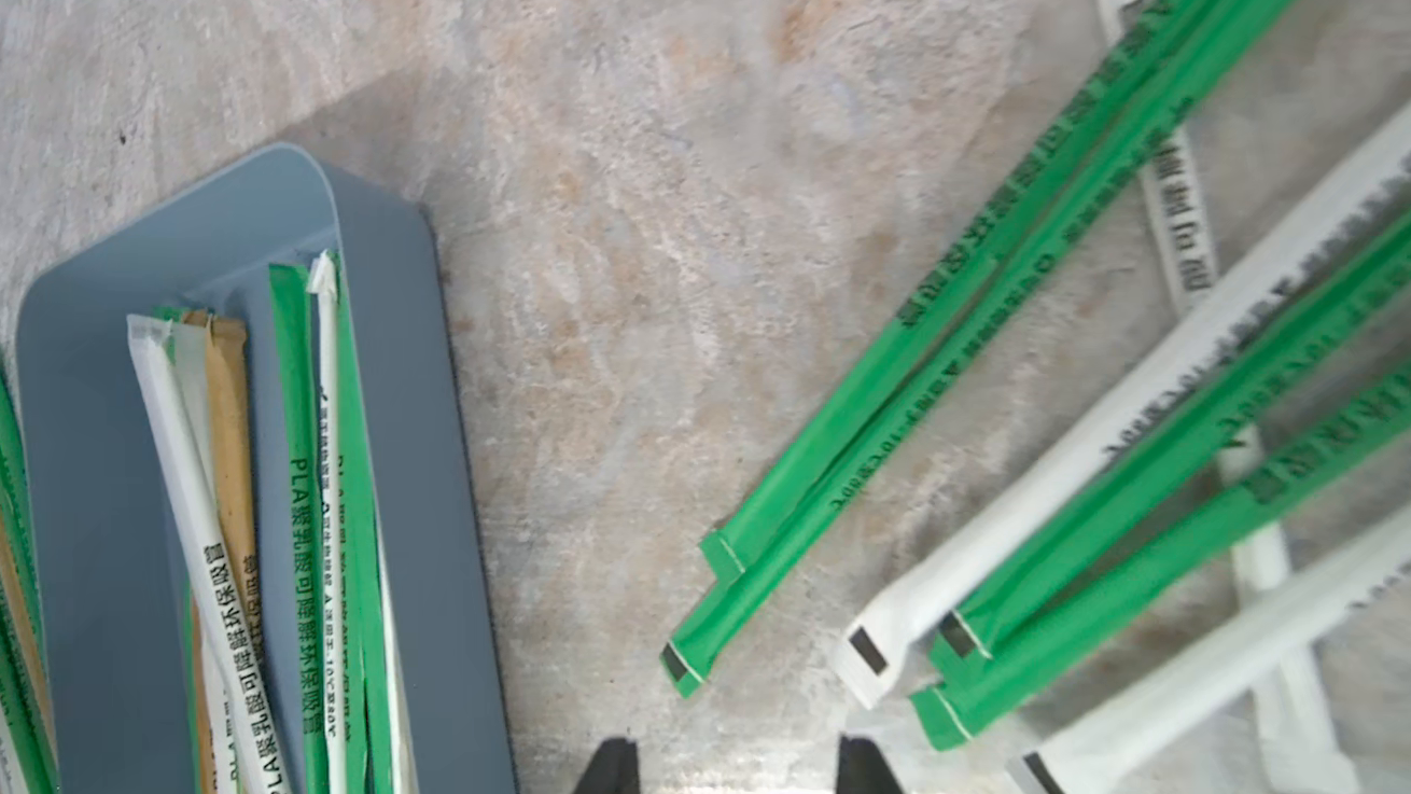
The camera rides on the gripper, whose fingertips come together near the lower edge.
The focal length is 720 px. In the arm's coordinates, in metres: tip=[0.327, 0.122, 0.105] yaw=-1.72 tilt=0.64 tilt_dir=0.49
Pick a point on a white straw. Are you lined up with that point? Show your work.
White straw: pixel (1066, 776)
Where the gripper would land if lowered straight down: (897, 616)
Offset right in the picture ≈ 0.036 m
Offset up in the picture ≈ -0.029 m
Picture right, in the arm's axes = (cos(yaw), sin(yaw)) = (cos(-1.72), sin(-1.72)) = (-0.149, -0.989)
Picture up, in the arm's axes = (-sin(yaw), cos(yaw)) = (0.989, -0.149)
Move = offset right * picture right + offset up * picture up = 0.036 * (-0.149, -0.989) + (-0.029) * (0.989, -0.149) = (-0.034, -0.031) m
Target = tip + move = (0.327, 0.122) + (-0.034, -0.031) = (0.293, 0.091) m
Length of the move = sqrt((-0.034)^2 + (-0.031)^2) = 0.046 m
Lined up (within 0.02 m)? 0.046 >= 0.02, so no
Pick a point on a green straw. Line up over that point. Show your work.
Green straw: pixel (987, 685)
Where the gripper would land if lowered straight down: (897, 616)
Offset right in the picture ≈ 0.020 m
Offset up in the picture ≈ -0.012 m
Picture right, in the arm's axes = (cos(yaw), sin(yaw)) = (cos(-1.72), sin(-1.72)) = (-0.149, -0.989)
Picture up, in the arm's axes = (-sin(yaw), cos(yaw)) = (0.989, -0.149)
Move = offset right * picture right + offset up * picture up = 0.020 * (-0.149, -0.989) + (-0.012) * (0.989, -0.149) = (-0.015, -0.018) m
Target = tip + move = (0.327, 0.122) + (-0.015, -0.018) = (0.312, 0.104) m
Length of the move = sqrt((-0.015)^2 + (-0.018)^2) = 0.023 m
Already lined up (within 0.02 m)? 0.023 >= 0.02, so no
